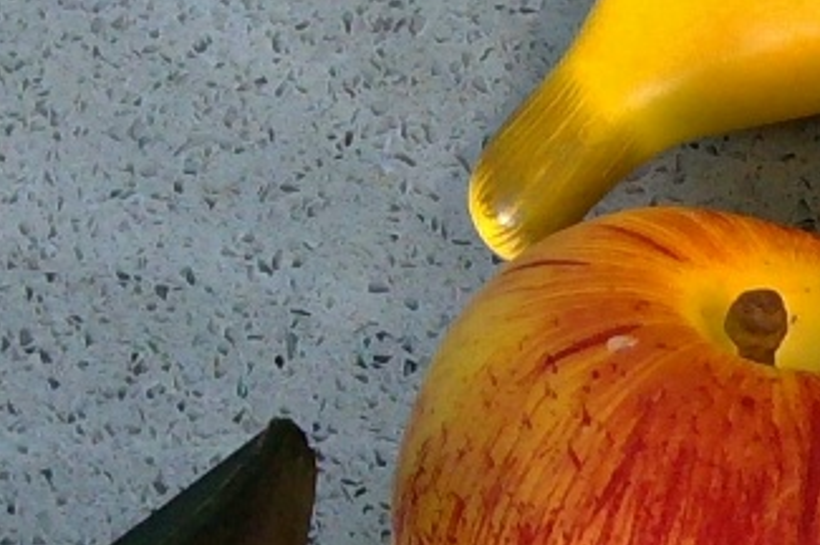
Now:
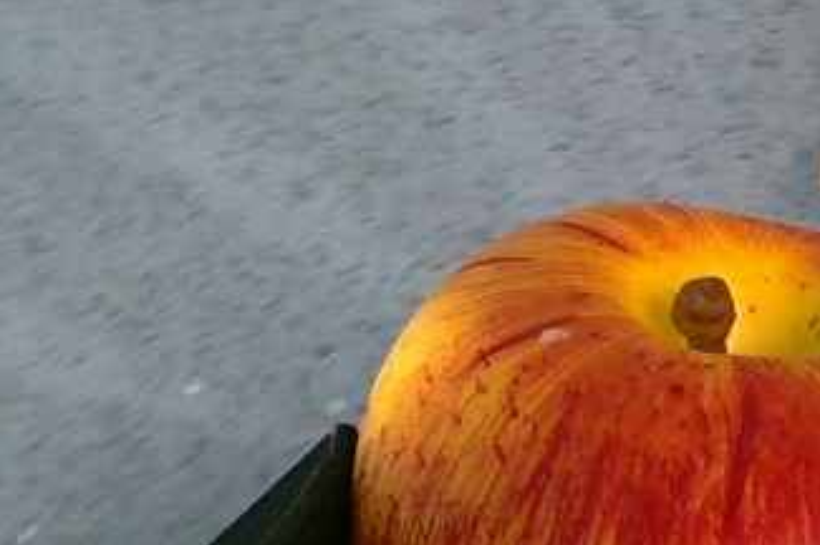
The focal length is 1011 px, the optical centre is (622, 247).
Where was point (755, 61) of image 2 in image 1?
[382, 24]
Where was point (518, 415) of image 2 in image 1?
moved
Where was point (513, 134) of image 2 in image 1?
[51, 180]
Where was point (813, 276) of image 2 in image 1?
moved
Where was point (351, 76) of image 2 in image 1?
out of view
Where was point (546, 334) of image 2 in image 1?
moved
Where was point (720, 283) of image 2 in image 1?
moved
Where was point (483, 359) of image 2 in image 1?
moved
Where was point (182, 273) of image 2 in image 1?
out of view
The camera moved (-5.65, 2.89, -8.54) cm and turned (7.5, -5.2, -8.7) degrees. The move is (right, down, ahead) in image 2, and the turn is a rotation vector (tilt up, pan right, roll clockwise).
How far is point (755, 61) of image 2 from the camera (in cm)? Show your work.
Match in image 1: (382, 24)
Lens distortion: small
Without the rotation = (382, 24) rotated by (-7.5, 5.2, 8.7) degrees = (506, 136)
Parallax in x = 506 − 755 = -249 px
Pixels from centre = 506 − 622 = -116 px
Depth = (focal length × move right − pixels from centre × move ahead) / parallax = (1011 × (-5.65) − (-116) × (-8.54)) / (-249) = (-5712.15 − 990.64) / (-249) = -6702.79 / (-249) = 26.9 cm
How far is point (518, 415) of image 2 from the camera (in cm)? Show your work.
Match in image 1: it moved, so can't triangulate
Depth by eye ≈ 7.9 cm
